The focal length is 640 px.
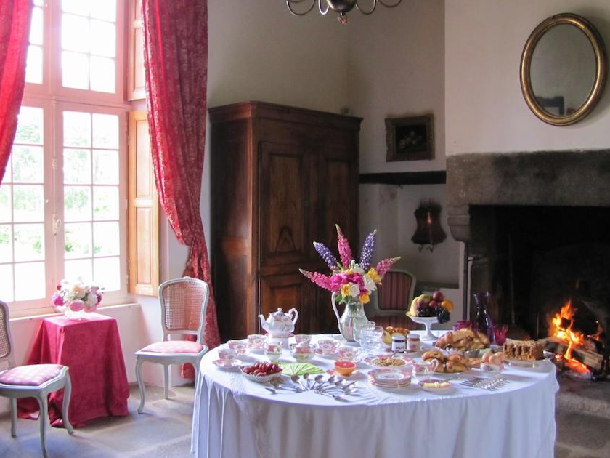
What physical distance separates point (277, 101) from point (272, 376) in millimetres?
3608

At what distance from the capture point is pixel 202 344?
454 centimetres

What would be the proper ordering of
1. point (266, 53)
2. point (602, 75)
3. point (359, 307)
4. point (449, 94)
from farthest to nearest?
point (266, 53) → point (449, 94) → point (602, 75) → point (359, 307)

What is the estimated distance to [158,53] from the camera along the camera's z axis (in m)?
4.71

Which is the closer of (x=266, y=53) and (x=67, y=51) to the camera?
(x=67, y=51)

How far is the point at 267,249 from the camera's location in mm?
5021

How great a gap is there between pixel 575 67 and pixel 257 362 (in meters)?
2.83

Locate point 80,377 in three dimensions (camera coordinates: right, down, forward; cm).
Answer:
(-147, 97, 415)

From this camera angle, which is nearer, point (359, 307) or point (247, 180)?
point (359, 307)

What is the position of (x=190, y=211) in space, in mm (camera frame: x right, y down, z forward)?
(-888, -138, 4932)

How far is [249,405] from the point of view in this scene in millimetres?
2476

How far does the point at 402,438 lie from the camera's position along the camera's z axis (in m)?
2.39

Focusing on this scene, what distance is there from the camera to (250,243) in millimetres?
4926

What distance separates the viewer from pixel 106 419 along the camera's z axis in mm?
4220

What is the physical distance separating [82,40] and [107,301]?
1997 mm

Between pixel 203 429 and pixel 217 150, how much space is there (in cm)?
280

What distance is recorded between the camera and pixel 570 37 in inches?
163

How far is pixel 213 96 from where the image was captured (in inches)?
205

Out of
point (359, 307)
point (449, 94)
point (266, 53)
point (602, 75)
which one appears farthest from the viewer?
point (266, 53)

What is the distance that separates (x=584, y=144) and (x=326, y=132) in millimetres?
2139

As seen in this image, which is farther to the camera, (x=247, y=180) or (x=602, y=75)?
(x=247, y=180)

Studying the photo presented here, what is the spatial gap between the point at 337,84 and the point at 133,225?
2.53 m

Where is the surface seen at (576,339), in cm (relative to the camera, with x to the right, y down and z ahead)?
(203, 83, 476)
